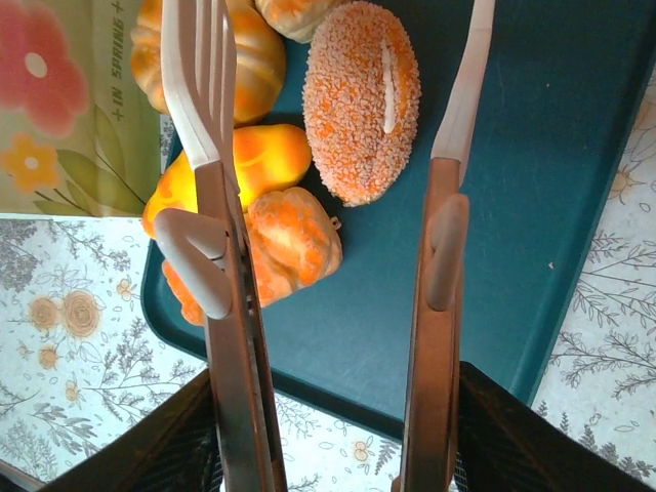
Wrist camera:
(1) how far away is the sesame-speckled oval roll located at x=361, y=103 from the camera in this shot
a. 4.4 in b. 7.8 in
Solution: b.
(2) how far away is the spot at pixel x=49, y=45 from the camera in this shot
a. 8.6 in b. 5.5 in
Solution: a.
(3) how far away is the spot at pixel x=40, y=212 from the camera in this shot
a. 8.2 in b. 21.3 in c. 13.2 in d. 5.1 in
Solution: a.
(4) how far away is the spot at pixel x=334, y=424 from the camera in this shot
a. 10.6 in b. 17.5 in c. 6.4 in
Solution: a.
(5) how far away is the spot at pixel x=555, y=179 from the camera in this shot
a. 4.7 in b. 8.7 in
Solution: b.
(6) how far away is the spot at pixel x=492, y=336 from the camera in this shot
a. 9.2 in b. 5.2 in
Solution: a.
